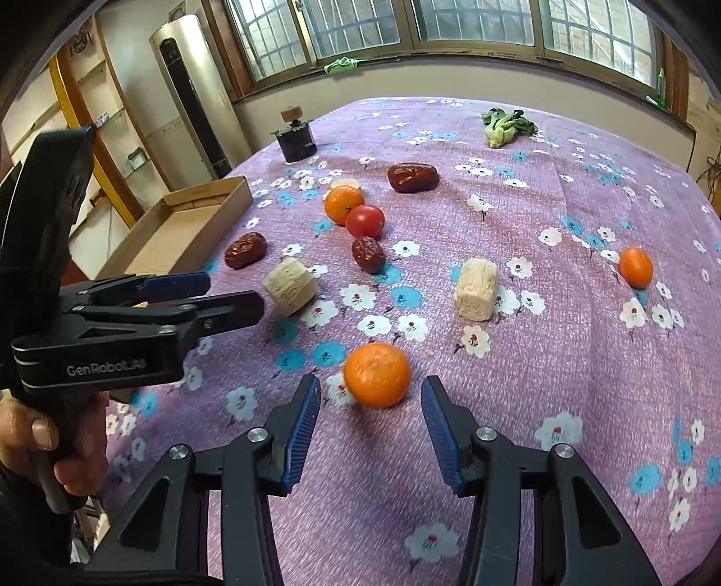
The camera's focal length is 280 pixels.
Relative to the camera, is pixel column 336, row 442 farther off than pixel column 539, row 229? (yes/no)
no
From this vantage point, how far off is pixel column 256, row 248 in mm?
Its depth is about 236 millimeters.
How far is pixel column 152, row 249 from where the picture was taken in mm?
Depth: 316 millimeters.
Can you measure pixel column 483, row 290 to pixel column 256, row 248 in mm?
Roughly 195 millimeters.
